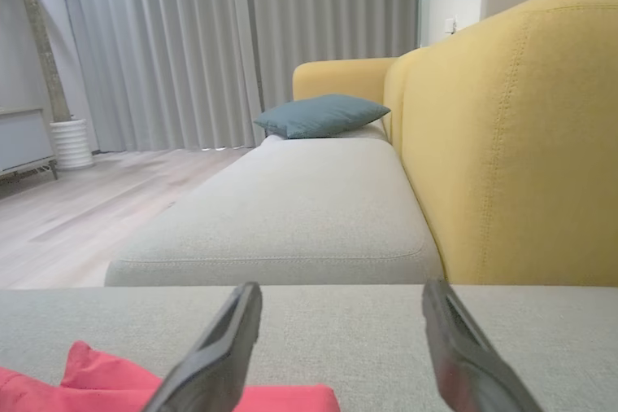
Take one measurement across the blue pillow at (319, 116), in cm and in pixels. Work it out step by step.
True span ≈ 52.6 cm
Opposite edges: (264, 127), (382, 105)
Apparent span = sqrt((382 - 264)^2 + (127 - 105)^2) = 120 px
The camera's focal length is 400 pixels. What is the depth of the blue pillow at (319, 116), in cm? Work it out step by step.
Distance from the camera = focal length * true span / apparent span = 400 * 52.6 / 120 = 175.3 cm
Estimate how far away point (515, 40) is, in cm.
46.1
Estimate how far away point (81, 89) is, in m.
3.595
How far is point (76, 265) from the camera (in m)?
1.444
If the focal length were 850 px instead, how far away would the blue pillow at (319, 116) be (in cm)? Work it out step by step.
Distance from the camera = focal length * true span / apparent span = 850 * 52.6 / 120 = 372.6 cm
